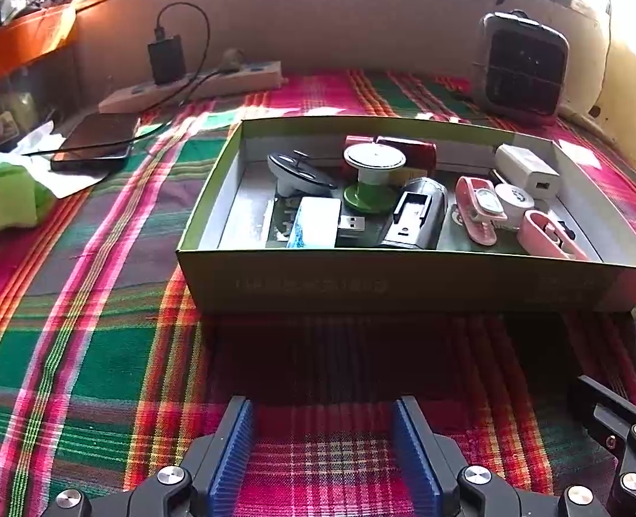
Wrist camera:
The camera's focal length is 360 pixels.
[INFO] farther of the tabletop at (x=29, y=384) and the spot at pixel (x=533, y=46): the spot at pixel (x=533, y=46)
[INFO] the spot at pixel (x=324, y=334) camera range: 0.147 m
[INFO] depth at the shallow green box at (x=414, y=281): 0.140 m
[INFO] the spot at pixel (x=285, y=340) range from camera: 0.145 m
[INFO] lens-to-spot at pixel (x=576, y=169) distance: 0.208 m
